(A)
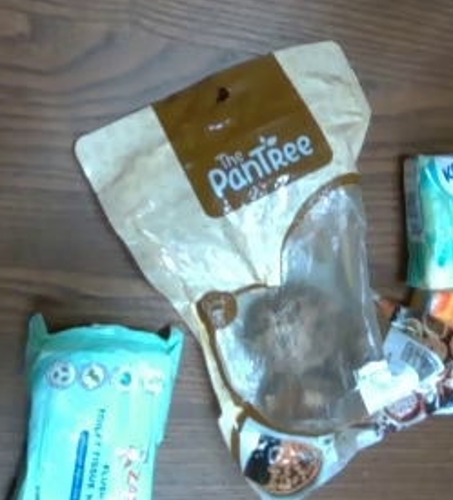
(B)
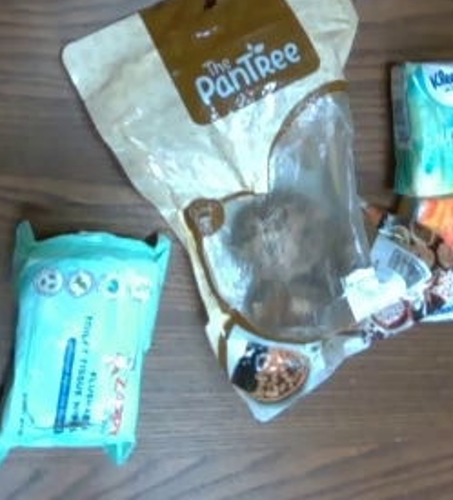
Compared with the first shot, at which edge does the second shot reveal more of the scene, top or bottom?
Bottom

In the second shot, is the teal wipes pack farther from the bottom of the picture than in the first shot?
Yes

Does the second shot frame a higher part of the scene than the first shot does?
No

